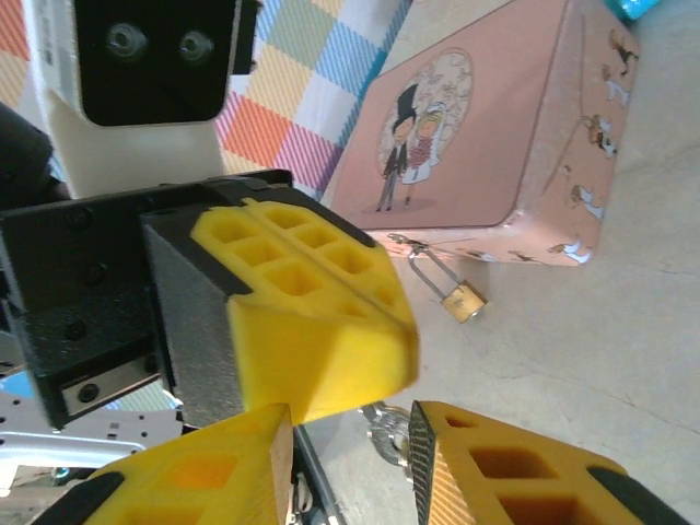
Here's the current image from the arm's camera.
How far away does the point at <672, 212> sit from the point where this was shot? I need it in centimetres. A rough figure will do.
26 centimetres.
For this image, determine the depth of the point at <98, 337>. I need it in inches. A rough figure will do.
5 inches.
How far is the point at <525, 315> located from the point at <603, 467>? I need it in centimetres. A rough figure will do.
28 centimetres.
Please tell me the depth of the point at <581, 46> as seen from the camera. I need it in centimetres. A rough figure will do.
27 centimetres.
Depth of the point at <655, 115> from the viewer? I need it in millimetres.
284 millimetres.
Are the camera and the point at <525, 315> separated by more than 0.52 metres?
No.
